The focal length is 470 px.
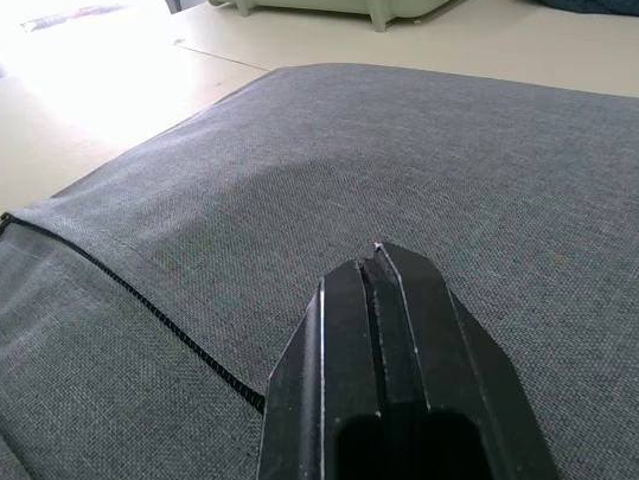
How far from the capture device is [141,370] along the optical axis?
10.0cm

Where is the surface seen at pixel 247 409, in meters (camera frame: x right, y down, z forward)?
(-0.013, 0.032, 0.088)

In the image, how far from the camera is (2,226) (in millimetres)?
179

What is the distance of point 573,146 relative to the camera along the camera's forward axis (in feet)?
0.438

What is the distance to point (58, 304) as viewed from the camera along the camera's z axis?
0.411ft

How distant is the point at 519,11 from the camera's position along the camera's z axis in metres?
0.369

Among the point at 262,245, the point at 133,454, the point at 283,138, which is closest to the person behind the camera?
the point at 133,454

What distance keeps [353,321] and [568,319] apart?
0.048 metres

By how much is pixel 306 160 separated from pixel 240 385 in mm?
78

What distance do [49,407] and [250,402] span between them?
46mm

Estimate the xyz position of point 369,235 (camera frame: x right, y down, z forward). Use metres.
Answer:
(0.012, -0.001, 0.116)

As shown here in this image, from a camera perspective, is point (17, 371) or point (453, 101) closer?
point (17, 371)

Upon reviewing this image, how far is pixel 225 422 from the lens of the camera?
0.087 metres

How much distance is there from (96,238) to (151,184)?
0.093 feet

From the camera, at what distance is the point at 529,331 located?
8.7 centimetres

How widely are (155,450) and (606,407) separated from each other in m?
0.079

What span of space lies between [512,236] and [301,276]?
0.050m

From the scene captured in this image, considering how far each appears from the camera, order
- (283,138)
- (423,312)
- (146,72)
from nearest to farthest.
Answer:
(423,312), (283,138), (146,72)

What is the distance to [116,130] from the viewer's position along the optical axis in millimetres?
351

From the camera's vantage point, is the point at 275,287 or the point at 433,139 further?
the point at 433,139

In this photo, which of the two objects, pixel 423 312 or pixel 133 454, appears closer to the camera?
pixel 423 312

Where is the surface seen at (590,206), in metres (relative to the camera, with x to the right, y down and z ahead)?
(0.067, -0.008, 0.113)

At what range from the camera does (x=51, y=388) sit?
103 millimetres
